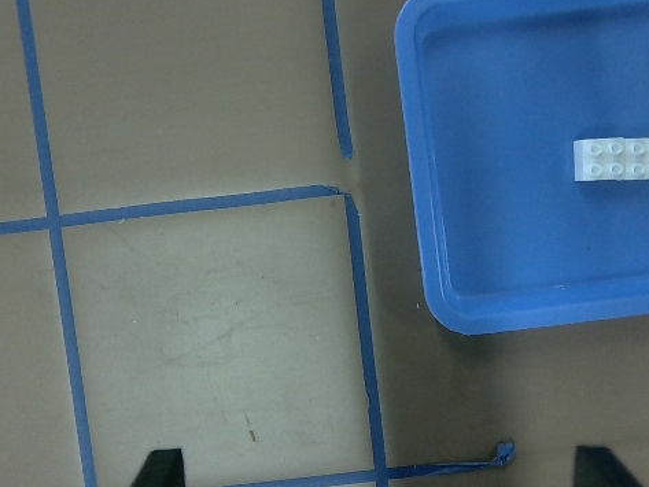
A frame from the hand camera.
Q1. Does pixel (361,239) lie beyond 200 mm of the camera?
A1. Yes

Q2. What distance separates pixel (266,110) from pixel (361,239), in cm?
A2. The distance is about 12.8 cm.

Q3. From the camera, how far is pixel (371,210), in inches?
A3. Pixel (371,210) sits about 20.1 in away.

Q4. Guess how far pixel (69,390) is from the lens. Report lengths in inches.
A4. Roughly 20.8 in from the viewpoint.

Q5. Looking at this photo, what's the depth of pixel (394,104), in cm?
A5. Estimated at 50.3 cm.

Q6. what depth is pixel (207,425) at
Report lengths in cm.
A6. 52.9 cm, roughly.

